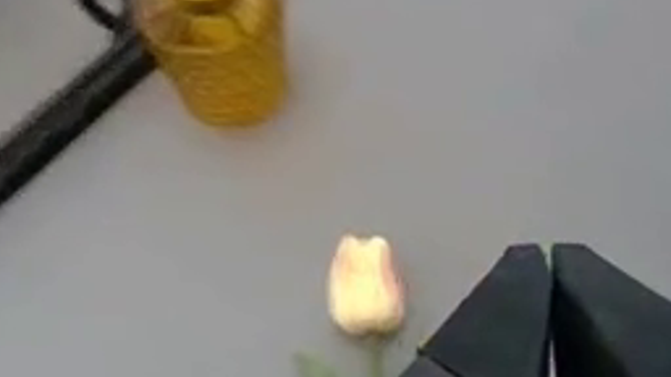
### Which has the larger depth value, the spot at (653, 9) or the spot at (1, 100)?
the spot at (1, 100)

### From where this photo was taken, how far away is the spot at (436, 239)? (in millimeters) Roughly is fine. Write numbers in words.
four hundred thirty millimetres

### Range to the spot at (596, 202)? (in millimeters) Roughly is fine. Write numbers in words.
four hundred twenty-nine millimetres

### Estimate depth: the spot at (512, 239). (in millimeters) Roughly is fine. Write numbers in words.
four hundred twenty-five millimetres

